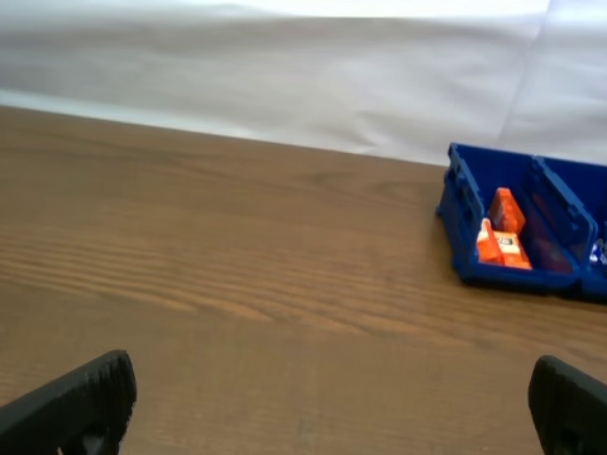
* **point (x=559, y=29) depth:** 19.1 inches
* **depth reading for point (x=484, y=432):** 10.1 inches
* **lens-to-point (x=162, y=92) distance:** 23.6 inches
